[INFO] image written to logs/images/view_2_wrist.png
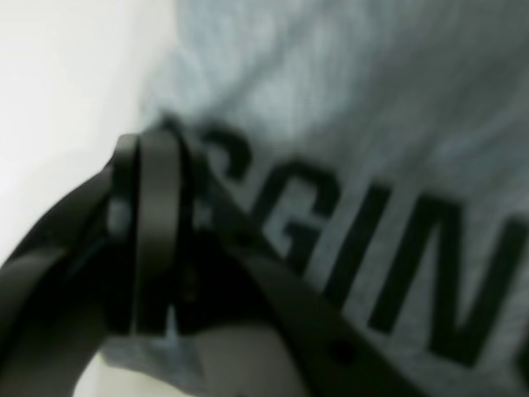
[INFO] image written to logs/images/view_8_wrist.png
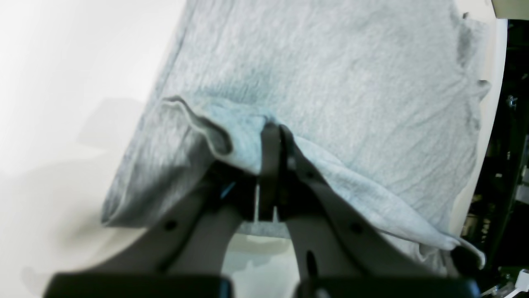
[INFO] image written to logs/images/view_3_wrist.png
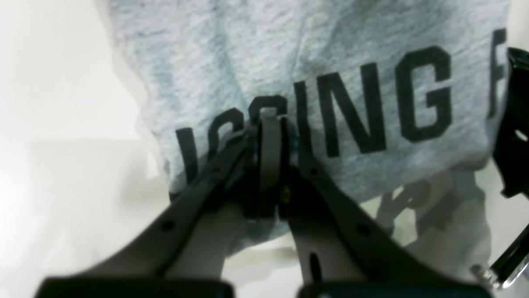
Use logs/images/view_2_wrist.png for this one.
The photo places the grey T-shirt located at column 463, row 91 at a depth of 16.5cm.
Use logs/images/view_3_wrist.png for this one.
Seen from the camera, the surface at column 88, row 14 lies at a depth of 10.0cm.
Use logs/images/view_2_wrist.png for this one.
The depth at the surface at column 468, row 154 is 16.6cm.
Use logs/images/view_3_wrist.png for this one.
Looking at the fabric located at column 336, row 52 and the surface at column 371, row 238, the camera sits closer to the surface at column 371, row 238.
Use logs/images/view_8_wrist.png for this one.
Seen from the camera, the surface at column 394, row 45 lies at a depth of 25.5cm.
